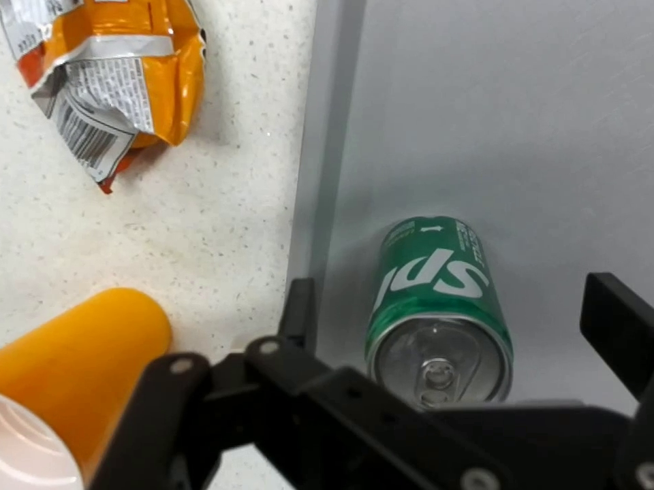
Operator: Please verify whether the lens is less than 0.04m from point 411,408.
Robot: no
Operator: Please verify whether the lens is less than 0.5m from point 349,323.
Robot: yes
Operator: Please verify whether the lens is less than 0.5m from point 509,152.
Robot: yes
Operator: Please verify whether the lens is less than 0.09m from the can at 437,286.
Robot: no
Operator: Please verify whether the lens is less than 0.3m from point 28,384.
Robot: yes
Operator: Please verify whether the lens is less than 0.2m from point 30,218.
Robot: no
